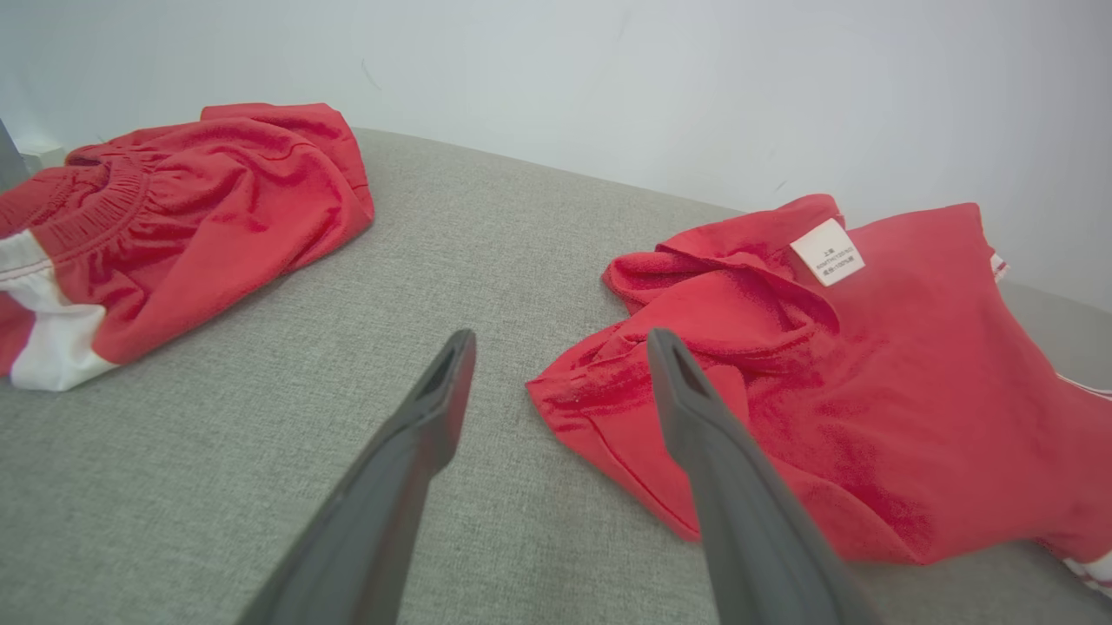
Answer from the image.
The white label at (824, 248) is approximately 3 centimetres in width.
